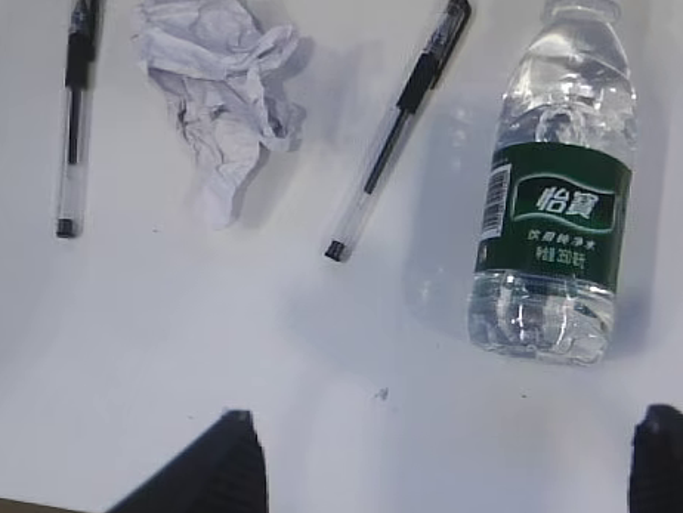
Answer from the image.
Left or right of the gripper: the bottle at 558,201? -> Right.
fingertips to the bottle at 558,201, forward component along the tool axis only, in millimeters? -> 170 millimeters.
